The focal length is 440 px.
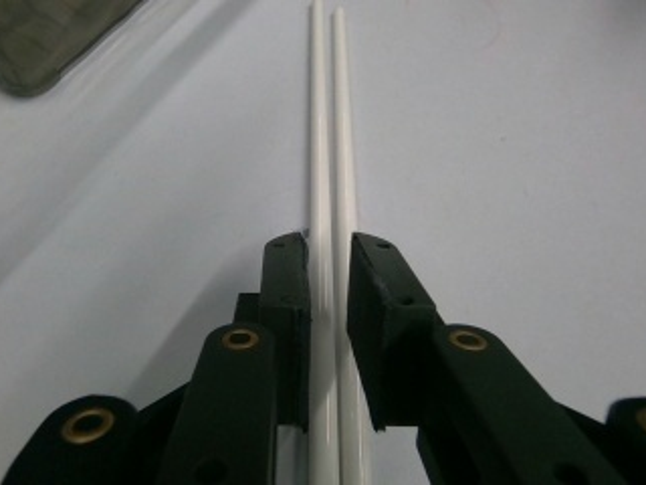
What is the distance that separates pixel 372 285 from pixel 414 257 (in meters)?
0.057

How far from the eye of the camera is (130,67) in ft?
0.464

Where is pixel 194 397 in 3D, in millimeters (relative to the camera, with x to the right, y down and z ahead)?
(-16, 19, 54)

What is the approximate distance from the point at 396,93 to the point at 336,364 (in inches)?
3.97

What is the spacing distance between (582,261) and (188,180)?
0.125m

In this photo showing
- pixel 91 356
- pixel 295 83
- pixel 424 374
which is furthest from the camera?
pixel 295 83

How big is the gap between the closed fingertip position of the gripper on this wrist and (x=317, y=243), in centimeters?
0.8

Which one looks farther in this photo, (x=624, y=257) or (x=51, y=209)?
(x=624, y=257)

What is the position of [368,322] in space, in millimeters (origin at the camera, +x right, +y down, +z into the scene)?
(8, 14, 81)

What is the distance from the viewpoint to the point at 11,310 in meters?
0.106

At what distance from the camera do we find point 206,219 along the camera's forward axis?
12.6 centimetres

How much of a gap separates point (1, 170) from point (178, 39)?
73mm

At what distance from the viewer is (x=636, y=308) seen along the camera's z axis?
140mm

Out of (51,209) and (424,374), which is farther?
(51,209)

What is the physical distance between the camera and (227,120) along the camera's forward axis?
0.140m

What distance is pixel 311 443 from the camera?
9.3 centimetres

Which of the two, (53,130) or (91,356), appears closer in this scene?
(91,356)

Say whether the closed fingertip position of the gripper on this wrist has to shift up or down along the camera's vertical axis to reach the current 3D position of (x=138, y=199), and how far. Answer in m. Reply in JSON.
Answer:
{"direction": "up", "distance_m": 0.020}

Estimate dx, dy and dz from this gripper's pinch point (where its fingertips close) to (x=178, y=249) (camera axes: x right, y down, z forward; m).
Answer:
(-0.041, -0.006, 0.007)

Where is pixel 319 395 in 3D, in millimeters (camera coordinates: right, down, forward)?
(-1, 34, 97)

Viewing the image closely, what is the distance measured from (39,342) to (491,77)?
172 millimetres

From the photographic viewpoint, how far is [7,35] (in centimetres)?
11.1

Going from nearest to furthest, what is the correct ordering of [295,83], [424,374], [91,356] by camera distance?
[424,374] < [91,356] < [295,83]

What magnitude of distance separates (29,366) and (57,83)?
0.089 m

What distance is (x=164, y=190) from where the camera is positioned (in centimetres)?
12.7

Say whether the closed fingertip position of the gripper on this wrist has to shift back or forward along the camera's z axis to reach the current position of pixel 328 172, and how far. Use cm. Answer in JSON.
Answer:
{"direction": "forward", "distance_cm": 2.0}

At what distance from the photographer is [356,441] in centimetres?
9.5
